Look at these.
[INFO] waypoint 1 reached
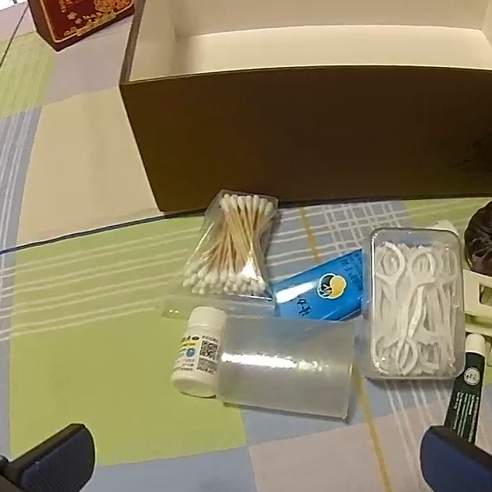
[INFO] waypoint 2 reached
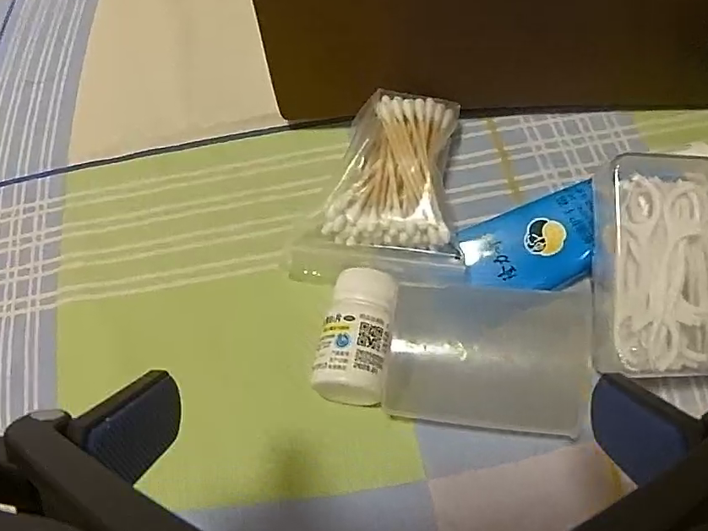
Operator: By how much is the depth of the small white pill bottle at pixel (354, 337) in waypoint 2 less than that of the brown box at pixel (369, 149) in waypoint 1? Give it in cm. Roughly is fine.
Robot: 9 cm
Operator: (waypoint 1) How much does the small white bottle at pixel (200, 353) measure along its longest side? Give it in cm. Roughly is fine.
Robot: 5 cm
